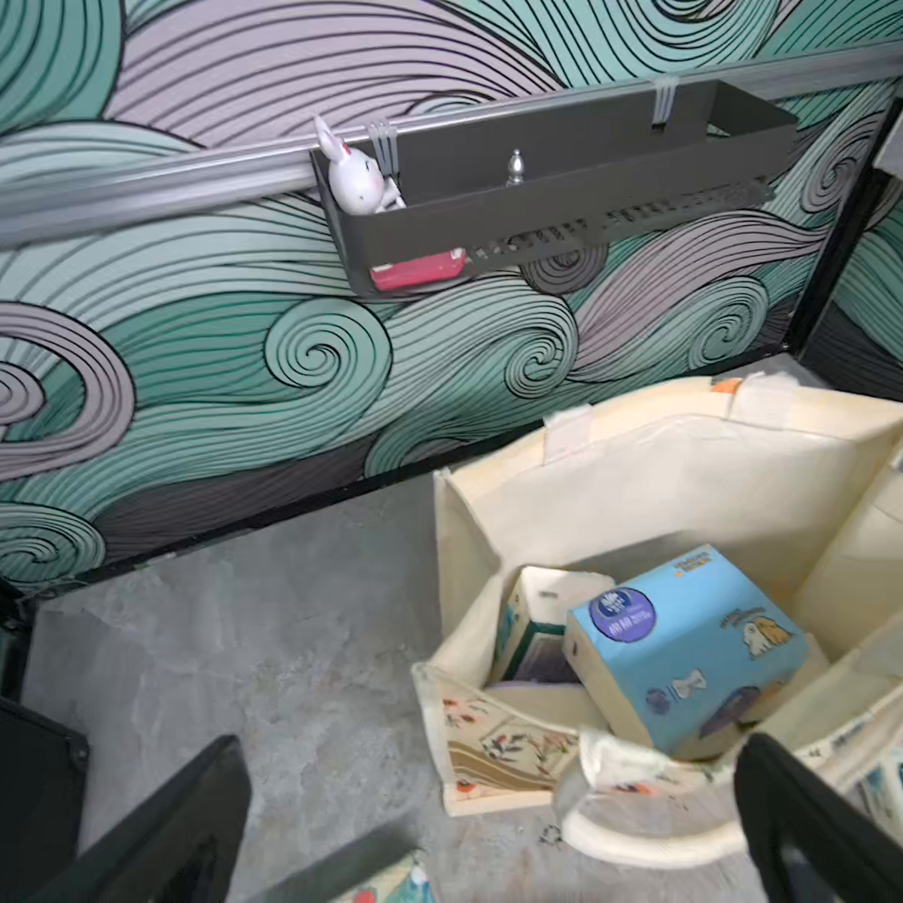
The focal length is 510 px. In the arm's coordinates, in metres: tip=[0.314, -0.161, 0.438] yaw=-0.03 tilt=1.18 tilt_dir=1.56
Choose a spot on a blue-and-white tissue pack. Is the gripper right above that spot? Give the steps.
Blue-and-white tissue pack: pixel (684, 647)
Going straight down, the gripper lands at: (510, 885)
Gap right in the image ≈ 0.122 m
Gap up in the image ≈ 0.111 m
Image right, in the arm's axes = (cos(yaw), sin(yaw)) = (cos(-0.03), sin(-0.03)) = (1.000, -0.030)
Image up, in the arm's axes = (-sin(yaw), cos(yaw)) = (0.030, 1.000)
Move = gap right · image right + gap up · image up = 0.122 · (1.000, -0.030) + 0.111 · (0.030, 1.000) = (0.125, 0.107) m
Target = tip + move = (0.314, -0.161) + (0.125, 0.107) = (0.439, -0.054) m
Length of the move = √(0.125² + 0.107²) = 0.165 m
Lined up (within 0.02 m)? 0.165 ≥ 0.02, so no
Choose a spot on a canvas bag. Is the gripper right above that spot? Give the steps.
Canvas bag: pixel (754, 465)
Going straight down, the gripper lands at: (510, 885)
Gap right in the image ≈ 0.195 m
Gap up in the image ≈ 0.228 m
Image right, in the arm's axes = (cos(yaw), sin(yaw)) = (cos(-0.03), sin(-0.03)) = (1.000, -0.030)
Image up, in the arm's axes = (-sin(yaw), cos(yaw)) = (0.030, 1.000)
Move = gap right · image right + gap up · image up = 0.195 · (1.000, -0.030) + 0.228 · (0.030, 1.000) = (0.202, 0.222) m
Target = tip + move = (0.314, -0.161) + (0.202, 0.222) = (0.516, 0.061) m
Length of the move = √(0.202² + 0.222²) = 0.300 m
Lined up (within 0.02 m)? 0.300 ≥ 0.02, so no
